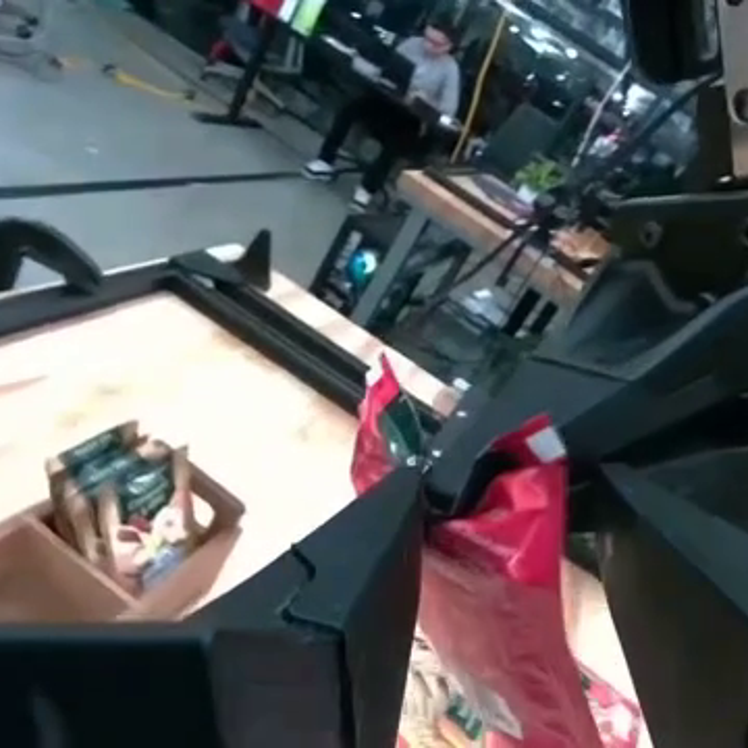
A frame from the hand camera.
Q: in the gripper frame, how should the end effector translate to align with the hanging sachet at (489, 603)? A rough figure will do.
Left 0 cm, then down 1 cm.
